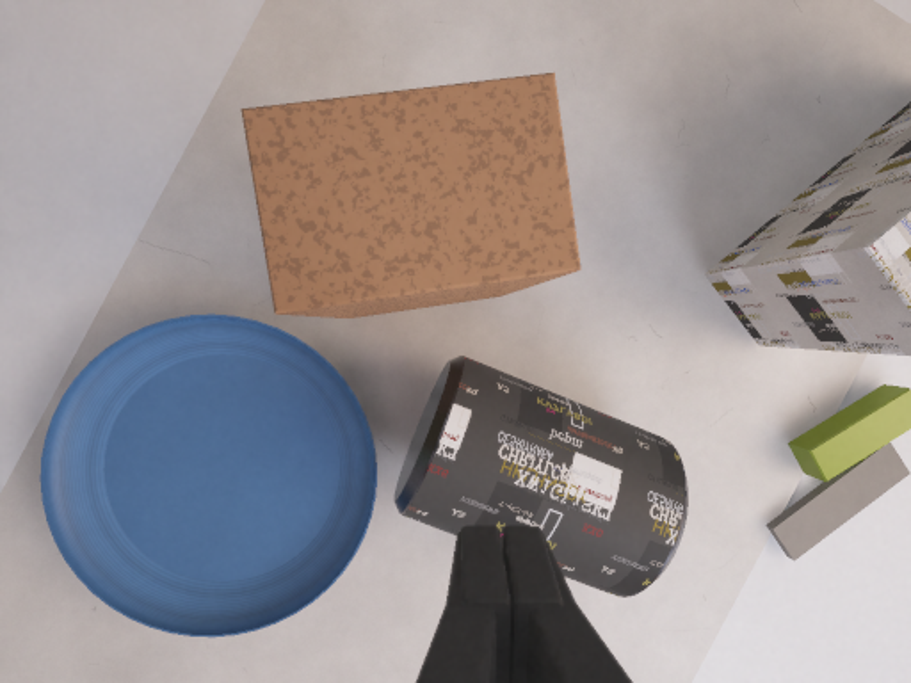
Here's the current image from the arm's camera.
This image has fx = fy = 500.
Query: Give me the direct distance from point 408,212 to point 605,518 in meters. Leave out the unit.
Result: 0.14
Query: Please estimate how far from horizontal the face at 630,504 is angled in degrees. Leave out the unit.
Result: 15
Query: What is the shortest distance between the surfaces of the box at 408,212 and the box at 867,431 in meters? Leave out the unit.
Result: 0.18
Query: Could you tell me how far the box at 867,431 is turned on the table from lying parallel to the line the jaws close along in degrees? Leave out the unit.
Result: 30
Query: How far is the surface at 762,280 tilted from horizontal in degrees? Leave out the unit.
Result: 90
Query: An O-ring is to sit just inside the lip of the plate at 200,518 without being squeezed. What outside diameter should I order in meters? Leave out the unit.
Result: 0.15
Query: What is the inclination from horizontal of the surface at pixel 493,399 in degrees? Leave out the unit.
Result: 46
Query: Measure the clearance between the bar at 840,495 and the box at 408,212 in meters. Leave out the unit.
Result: 0.19
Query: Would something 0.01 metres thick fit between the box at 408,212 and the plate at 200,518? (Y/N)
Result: Y
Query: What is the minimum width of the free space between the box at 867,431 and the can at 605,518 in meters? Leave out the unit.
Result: 0.09
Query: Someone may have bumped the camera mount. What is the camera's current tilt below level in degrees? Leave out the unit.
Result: 85
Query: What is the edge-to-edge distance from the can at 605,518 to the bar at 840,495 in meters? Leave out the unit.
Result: 0.09
